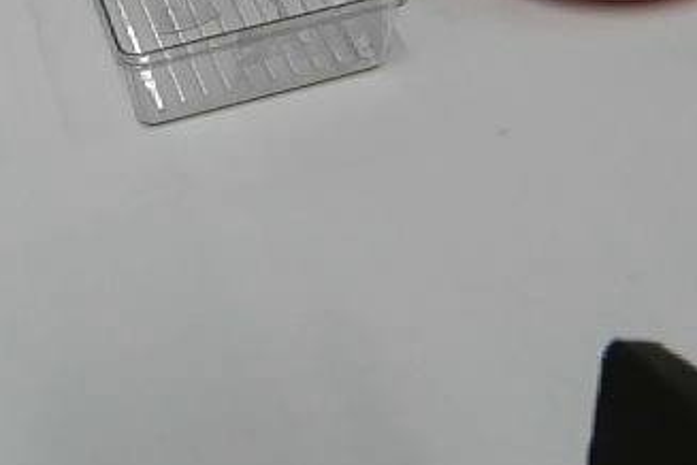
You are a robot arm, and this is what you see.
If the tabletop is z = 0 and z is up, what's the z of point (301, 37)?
Its height is 3.1 cm.

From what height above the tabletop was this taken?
The camera is at 35.6 cm.

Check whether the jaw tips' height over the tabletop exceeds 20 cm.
Yes.

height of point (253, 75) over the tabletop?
It's 1.6 cm up.

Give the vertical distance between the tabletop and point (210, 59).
It's 3.2 cm up.

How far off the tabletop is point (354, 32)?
Its height is 2.7 cm.

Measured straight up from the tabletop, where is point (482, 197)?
It's 0.0 cm up.

